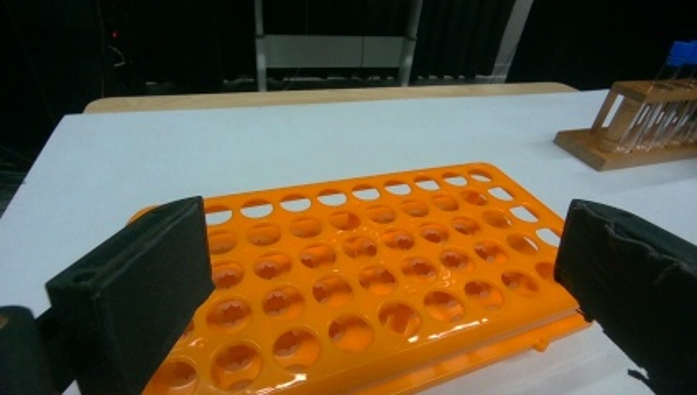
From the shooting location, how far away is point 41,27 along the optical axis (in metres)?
1.05

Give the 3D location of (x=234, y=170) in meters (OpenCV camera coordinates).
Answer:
(-0.103, -0.025, 0.320)

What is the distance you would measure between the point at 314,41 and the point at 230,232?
1.70m

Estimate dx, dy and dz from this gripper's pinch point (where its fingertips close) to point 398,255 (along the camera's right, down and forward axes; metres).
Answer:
(0.016, 0.022, 0.071)

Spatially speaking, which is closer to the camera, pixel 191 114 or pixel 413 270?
pixel 413 270

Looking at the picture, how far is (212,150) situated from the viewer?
343 mm

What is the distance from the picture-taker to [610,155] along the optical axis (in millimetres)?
381

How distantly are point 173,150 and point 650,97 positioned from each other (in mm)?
454

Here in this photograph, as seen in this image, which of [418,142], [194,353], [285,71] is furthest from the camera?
[285,71]

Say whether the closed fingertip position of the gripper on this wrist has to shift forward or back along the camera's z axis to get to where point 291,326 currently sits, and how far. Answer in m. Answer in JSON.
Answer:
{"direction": "forward", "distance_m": 0.033}

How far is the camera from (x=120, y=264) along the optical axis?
0.06 metres

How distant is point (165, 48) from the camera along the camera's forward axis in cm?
168.7

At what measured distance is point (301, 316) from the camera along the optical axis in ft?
0.49

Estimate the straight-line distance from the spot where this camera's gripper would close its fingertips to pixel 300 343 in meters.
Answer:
0.07

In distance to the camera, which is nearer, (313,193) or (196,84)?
(313,193)

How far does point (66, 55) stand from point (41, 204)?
117.8 cm

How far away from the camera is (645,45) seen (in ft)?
3.33

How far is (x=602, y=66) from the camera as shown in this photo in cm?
114.3

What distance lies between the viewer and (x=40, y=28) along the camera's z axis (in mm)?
1048

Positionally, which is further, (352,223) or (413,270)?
(352,223)

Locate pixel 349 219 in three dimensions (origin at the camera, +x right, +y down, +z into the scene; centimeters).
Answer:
(0.0, 1.3, 20.9)

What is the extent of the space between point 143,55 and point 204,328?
2048mm

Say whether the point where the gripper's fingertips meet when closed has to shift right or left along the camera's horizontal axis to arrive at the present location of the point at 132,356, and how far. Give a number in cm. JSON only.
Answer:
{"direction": "left", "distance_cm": 4.8}

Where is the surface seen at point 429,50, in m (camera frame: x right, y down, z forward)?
(0.542, -0.989, 2.379)

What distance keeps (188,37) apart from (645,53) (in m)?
1.68

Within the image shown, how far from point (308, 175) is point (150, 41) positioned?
6.013 feet

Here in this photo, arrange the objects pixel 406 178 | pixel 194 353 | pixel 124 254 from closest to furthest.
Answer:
1. pixel 124 254
2. pixel 194 353
3. pixel 406 178
